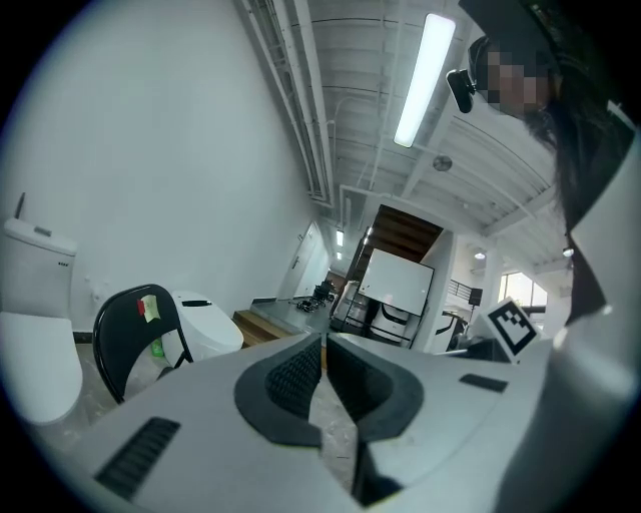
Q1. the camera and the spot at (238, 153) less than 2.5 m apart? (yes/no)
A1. Yes

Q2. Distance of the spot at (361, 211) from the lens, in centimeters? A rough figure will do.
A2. Its depth is about 333 cm.

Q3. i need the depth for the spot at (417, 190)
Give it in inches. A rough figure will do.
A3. It's roughly 85 in from the lens.

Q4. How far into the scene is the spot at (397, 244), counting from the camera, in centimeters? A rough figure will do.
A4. It's about 312 cm away.

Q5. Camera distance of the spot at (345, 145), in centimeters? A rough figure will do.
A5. That's 190 cm.

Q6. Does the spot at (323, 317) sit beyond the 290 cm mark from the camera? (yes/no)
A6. Yes

